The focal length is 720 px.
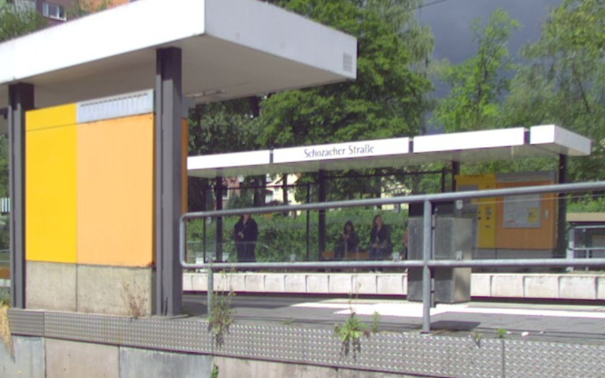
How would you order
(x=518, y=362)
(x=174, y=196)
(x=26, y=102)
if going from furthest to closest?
(x=26, y=102), (x=174, y=196), (x=518, y=362)

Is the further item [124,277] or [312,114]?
[312,114]

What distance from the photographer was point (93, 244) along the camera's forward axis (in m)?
6.70

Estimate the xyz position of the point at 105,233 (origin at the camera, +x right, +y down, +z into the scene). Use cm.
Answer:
(-188, 40, 663)

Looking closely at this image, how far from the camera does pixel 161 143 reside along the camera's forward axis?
620 cm

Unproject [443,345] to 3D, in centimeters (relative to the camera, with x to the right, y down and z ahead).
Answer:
(87, 96, 454)

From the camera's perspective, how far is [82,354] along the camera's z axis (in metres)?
6.69

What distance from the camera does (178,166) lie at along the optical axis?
6.22 metres

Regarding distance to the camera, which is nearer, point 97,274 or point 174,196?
point 174,196

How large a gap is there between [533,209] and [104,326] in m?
11.0

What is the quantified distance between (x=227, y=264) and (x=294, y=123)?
30248 millimetres

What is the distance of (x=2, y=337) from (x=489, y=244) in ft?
36.3

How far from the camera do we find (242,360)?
550cm

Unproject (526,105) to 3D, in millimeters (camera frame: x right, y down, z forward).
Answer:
(11264, -4070, 38483)

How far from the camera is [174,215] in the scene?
6151 millimetres

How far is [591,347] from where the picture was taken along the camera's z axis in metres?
4.06

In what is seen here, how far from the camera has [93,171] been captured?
675 cm

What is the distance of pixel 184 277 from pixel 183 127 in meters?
1.29

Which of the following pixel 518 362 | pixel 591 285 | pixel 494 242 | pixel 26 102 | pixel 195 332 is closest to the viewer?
pixel 518 362

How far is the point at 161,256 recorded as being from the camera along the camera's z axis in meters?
6.18

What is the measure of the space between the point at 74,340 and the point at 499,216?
431 inches

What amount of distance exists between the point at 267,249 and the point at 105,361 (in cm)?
2464

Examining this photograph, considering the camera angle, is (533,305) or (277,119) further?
(277,119)
